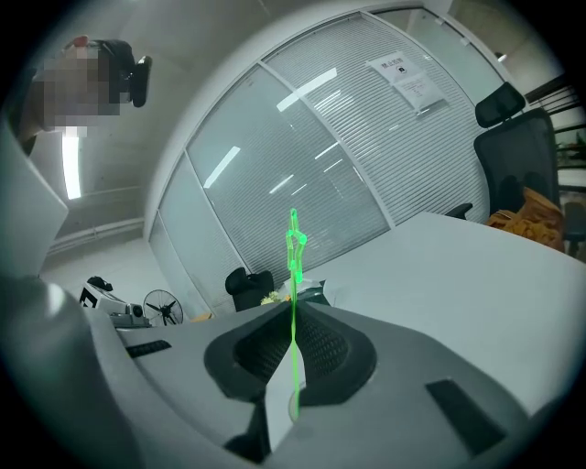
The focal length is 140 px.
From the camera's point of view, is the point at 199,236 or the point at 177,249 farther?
the point at 177,249

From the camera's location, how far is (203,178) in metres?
1.073

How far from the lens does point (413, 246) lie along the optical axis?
0.421m

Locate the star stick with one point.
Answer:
(294, 260)

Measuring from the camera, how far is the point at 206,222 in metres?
1.158

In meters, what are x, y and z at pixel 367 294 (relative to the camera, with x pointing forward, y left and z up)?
(0.376, -0.225, -0.189)

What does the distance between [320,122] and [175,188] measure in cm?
163.1

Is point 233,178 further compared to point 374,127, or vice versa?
point 233,178

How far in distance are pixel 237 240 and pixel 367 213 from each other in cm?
96.3

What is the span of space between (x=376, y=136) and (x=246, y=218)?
1000 millimetres

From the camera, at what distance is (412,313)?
0.219 m

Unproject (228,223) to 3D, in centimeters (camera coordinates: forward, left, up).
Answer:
(107.3, 54.2, 8.3)

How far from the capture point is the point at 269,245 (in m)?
0.990

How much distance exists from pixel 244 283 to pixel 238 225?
0.450 meters

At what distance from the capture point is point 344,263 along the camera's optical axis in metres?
0.686

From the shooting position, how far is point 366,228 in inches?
29.50

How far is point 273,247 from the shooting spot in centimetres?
98.6

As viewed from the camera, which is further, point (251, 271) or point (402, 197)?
point (251, 271)
